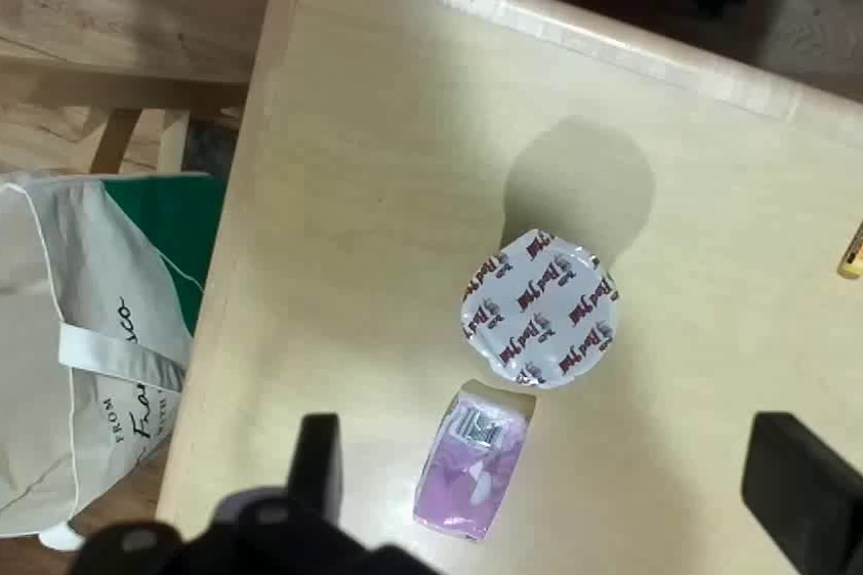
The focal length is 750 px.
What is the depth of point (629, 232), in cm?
52.6
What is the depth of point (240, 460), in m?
0.649
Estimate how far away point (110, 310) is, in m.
0.646
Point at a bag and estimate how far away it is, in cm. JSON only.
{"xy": [77, 398], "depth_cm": 61.8}
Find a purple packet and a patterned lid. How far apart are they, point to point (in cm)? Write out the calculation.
Purple packet: pixel (482, 428), depth: about 57.3 cm
Patterned lid: pixel (541, 290), depth: about 46.7 cm
Gap across the image: about 9.8 cm
Depth gap = 57.3 - 46.7 = 10.6 cm
Straight-line distance = sqrt(gap across the image^2 + depth gap^2) = sqrt(9.8^2 + 10.6^2) = 14.4 cm
